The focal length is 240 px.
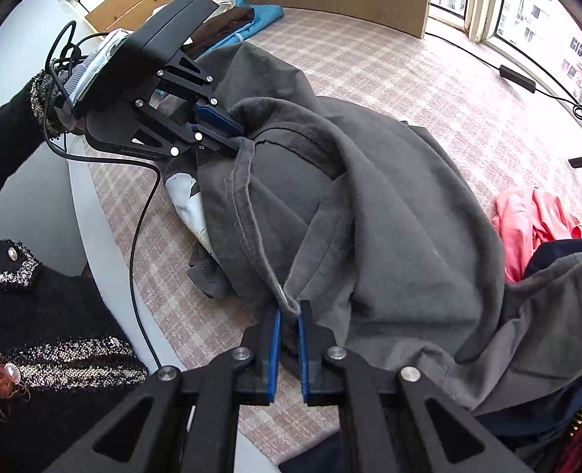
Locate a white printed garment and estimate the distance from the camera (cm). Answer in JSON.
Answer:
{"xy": [192, 209], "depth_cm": 18.4}

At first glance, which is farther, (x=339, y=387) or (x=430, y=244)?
(x=430, y=244)

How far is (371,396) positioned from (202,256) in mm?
192

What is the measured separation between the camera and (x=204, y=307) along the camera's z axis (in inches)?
8.87

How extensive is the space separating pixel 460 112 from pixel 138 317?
477 mm

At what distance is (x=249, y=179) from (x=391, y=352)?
155 mm

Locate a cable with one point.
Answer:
(136, 232)

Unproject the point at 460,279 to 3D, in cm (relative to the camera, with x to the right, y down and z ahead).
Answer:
(13.4, 3.3, 15.4)

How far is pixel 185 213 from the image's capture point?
0.612 feet

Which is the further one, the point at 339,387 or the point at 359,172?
the point at 359,172

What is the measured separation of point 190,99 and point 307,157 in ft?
0.362

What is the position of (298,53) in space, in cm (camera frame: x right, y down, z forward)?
(1.2, -29.3, 30.5)

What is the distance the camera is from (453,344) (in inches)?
5.67

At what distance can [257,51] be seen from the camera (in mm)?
196

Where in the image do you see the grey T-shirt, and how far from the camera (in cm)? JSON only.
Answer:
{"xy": [398, 225], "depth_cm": 14.6}

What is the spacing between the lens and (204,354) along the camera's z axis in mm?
212

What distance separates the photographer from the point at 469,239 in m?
0.164

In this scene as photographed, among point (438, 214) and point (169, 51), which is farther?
point (438, 214)

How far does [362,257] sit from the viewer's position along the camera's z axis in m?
0.141

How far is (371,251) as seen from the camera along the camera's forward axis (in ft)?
0.462
